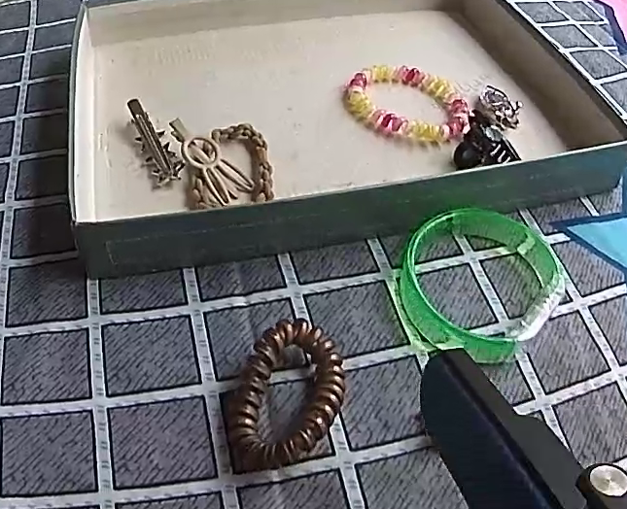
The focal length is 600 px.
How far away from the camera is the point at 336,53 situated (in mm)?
377

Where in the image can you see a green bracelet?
(476,287)

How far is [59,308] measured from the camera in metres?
0.24

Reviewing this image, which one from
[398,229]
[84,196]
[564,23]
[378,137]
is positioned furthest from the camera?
[564,23]

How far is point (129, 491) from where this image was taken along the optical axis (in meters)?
0.20

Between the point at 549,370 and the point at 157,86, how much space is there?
0.27 metres

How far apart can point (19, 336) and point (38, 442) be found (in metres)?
0.05

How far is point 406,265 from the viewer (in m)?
0.26

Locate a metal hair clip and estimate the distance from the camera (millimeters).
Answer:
(150, 139), 300 millimeters

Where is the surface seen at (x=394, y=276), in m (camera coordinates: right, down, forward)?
(0.036, 0.010, 0.268)

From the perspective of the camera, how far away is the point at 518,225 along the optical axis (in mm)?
275

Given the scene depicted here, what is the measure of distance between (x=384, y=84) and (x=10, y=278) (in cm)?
24.0

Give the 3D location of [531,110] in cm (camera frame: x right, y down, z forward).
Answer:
(13.9, -8.4, 35.1)

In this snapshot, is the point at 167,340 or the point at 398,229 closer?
the point at 167,340

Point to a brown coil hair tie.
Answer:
(286, 396)

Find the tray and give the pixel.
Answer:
[355,228]

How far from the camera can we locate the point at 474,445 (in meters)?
0.10

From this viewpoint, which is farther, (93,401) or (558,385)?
(558,385)

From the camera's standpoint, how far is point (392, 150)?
0.32 metres

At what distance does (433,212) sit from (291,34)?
18.4cm

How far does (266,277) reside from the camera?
0.864ft
